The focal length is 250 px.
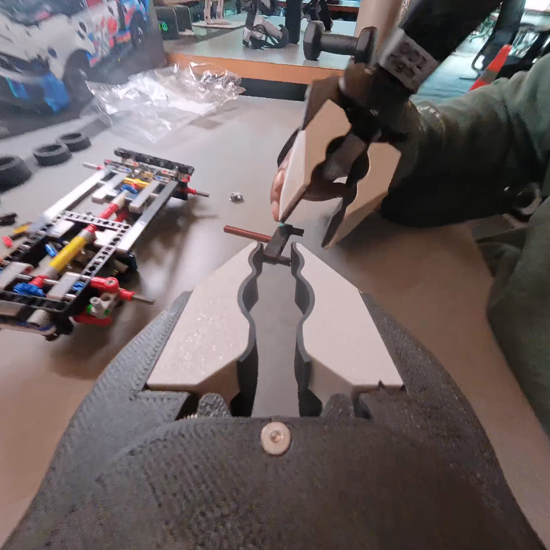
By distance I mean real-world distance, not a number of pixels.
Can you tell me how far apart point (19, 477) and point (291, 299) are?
198mm

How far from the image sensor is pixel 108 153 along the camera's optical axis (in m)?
0.38

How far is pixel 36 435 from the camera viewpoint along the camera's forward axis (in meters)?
0.15

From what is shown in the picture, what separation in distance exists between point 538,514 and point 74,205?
1.244 ft

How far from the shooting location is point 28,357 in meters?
0.18

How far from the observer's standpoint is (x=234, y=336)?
7.8 centimetres

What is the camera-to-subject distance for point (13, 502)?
0.448 ft

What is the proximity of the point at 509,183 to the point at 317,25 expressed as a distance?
512 mm

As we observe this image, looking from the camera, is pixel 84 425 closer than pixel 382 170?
Yes

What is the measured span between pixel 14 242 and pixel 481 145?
528 millimetres

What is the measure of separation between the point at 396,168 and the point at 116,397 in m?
0.20

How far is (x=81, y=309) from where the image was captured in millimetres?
167

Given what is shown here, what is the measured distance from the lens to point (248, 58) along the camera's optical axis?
0.55 metres

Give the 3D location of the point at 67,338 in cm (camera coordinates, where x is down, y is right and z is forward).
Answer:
(4.8, -15.9, 19.4)

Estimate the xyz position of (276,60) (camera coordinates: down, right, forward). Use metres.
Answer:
(-0.490, 0.005, 0.552)

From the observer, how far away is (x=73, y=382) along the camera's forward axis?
175 mm

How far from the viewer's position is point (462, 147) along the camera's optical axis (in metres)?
0.29

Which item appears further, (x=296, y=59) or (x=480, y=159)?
(x=296, y=59)

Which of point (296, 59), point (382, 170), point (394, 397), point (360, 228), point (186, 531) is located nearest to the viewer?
point (186, 531)

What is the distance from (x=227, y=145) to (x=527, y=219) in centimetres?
43.7

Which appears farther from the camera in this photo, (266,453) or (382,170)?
(382,170)

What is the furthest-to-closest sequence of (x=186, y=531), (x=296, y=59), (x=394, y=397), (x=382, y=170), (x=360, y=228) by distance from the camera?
(x=296, y=59) > (x=360, y=228) > (x=382, y=170) > (x=394, y=397) > (x=186, y=531)

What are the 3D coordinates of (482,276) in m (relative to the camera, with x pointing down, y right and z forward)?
(0.001, 0.208, 0.245)
